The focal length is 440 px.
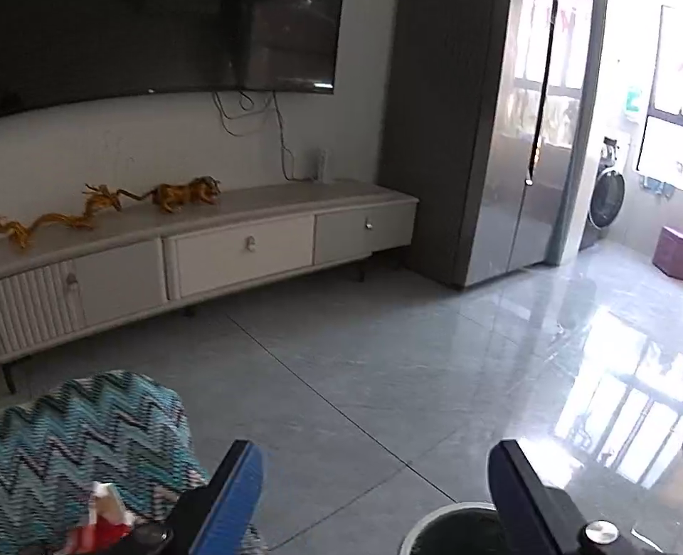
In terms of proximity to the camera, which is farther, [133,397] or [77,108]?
[77,108]

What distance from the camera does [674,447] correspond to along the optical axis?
103.8 centimetres

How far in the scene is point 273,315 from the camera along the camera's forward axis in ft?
5.366

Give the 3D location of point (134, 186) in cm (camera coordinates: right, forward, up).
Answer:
(-73.6, 141.2, 33.7)

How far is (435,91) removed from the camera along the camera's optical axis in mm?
1818

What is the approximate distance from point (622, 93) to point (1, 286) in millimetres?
4004

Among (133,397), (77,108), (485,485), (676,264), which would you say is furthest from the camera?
(676,264)

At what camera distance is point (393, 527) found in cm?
81.3

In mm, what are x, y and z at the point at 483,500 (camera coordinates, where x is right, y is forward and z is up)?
(329, 886, -516)

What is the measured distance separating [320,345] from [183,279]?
51.4 cm

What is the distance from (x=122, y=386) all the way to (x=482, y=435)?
3.142 ft

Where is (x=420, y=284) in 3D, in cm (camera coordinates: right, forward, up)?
(36.8, 201.6, -2.9)

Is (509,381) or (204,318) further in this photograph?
(204,318)

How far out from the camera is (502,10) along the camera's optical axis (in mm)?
1453

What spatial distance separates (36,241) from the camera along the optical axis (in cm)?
111.6

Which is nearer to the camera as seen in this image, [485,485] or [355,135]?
[485,485]

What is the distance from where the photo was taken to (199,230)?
1.381m

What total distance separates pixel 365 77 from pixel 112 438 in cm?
192.4

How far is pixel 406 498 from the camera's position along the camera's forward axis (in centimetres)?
88.9

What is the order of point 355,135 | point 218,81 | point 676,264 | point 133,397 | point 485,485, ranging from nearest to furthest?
point 133,397
point 485,485
point 218,81
point 355,135
point 676,264

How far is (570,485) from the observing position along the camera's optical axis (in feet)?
3.030

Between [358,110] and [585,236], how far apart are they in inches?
77.45

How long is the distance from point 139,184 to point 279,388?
0.874m
